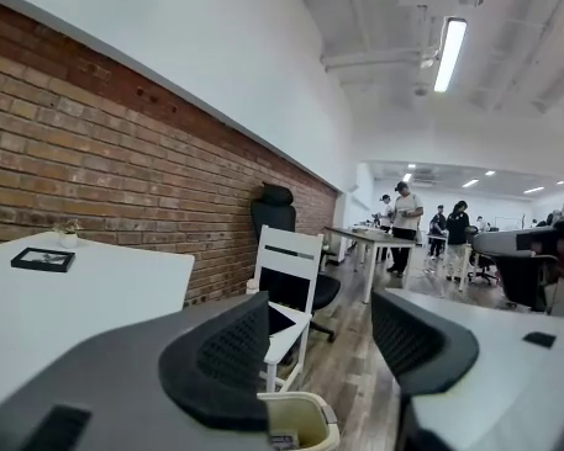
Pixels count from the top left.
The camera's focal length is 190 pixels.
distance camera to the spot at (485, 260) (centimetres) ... 207.8
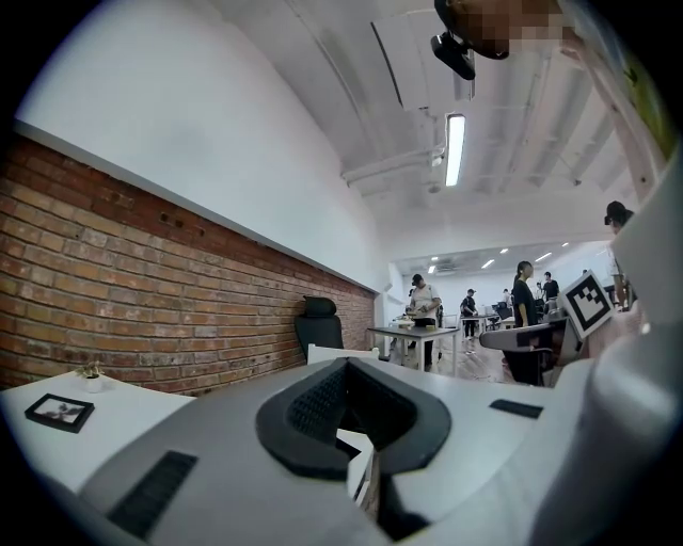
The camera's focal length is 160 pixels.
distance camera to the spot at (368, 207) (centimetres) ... 298.1
